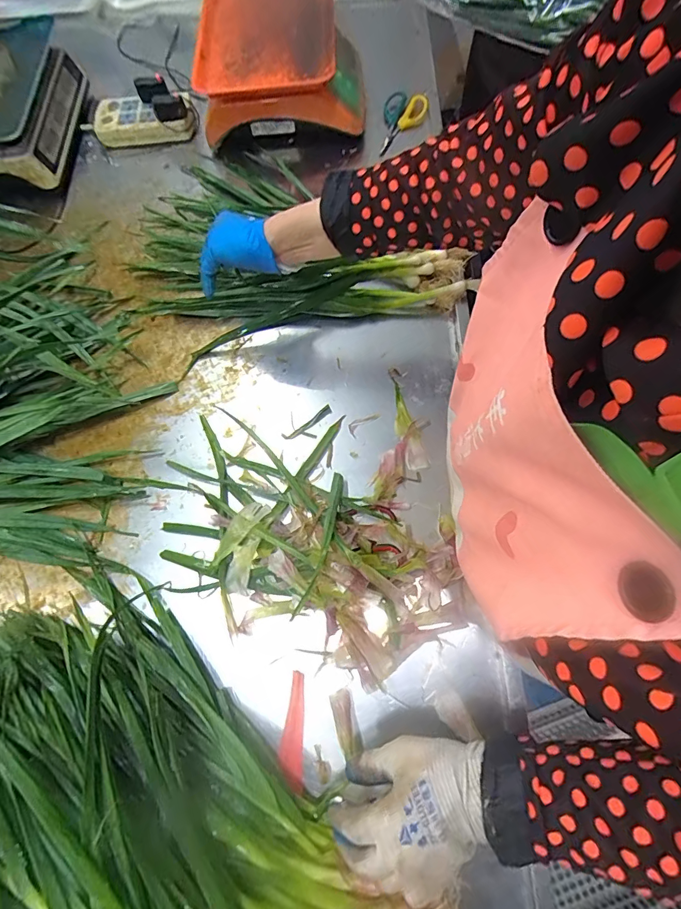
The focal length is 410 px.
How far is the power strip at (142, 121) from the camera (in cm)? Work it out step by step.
Edge pixels: (92, 126), (196, 117)
Physical size ≈ 20.5 cm
Apparent size = √((196 - 92)² + (126 - 117)²) = 104 px
Distance from the camera = focal length × physical size / apparent size = 410 × 20.5 / 104 = 80.8 cm
